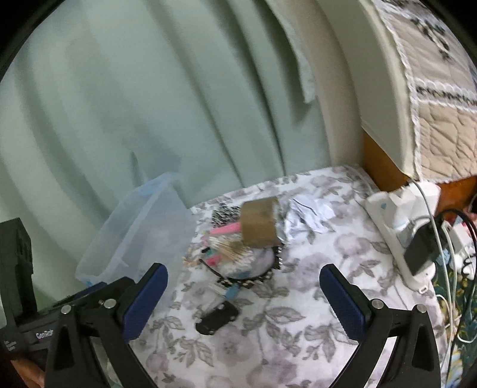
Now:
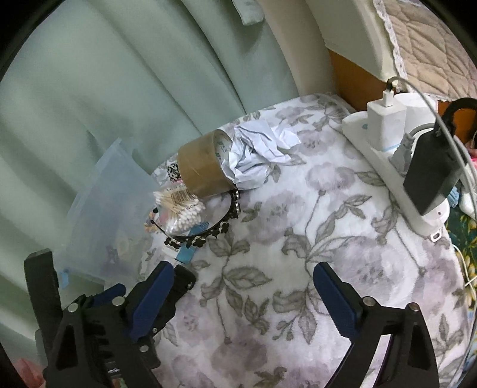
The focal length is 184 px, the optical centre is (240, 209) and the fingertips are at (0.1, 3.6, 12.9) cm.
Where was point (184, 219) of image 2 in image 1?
[240, 265]
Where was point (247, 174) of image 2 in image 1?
[295, 238]
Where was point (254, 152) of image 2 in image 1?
[303, 222]
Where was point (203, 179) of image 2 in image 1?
[258, 236]
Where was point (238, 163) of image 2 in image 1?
[290, 229]
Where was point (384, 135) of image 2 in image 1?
[396, 217]
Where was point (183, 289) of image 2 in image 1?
[226, 320]
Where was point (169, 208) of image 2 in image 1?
[225, 254]
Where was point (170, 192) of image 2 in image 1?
[228, 240]
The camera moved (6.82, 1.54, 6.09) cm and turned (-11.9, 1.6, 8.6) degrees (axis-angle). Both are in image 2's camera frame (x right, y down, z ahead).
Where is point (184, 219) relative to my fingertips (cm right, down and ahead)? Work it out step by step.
Match in image 1: (240, 265)
Lens distortion: small
Corrected for the turn = (240, 265) rotated by (11.9, -1.6, -8.6) degrees = (240, 225)
Parallax in x = 240 − 184 = 56 px
Pixels from centre = 240 − 240 = 0 px
Depth = (focal length × move right − pixels from centre × move ahead) / parallax = (184 × 6.82 − 0 × 6.09) / 56 = (1254.88 − 0) / 56 = 1254.88 / 56 = 22.4 cm
Right of the camera ≈ -7.0 cm
Down from the camera ≈ 1.3 cm
Offset = (right, down, depth) − fingertips = (-7.0, 1.3, 22.4) − (0.1, 3.6, 12.9) = (-7.1, -2.3, 9.5) cm
Between the fingers? no
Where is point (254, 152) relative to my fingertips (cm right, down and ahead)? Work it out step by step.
Match in image 1: (303, 222)
Lens distortion: too large to triangulate
Estimated depth ≈ 20.2 cm
Right of the camera ≈ 1.5 cm
Down from the camera ≈ -6.5 cm
Offset = (right, down, depth) − fingertips = (1.5, -6.5, 20.2) − (0.1, 3.6, 12.9) = (1.4, -10.1, 7.3) cm
Between the fingers? no
